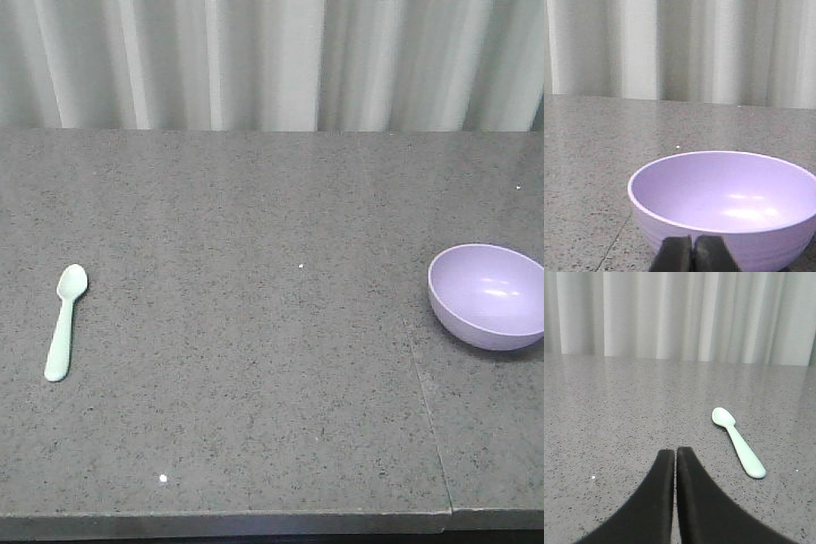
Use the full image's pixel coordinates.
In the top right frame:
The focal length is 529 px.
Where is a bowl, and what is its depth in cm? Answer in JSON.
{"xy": [727, 208], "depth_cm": 41.3}
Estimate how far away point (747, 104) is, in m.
0.807
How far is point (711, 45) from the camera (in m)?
0.791
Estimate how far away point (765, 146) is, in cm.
61.5
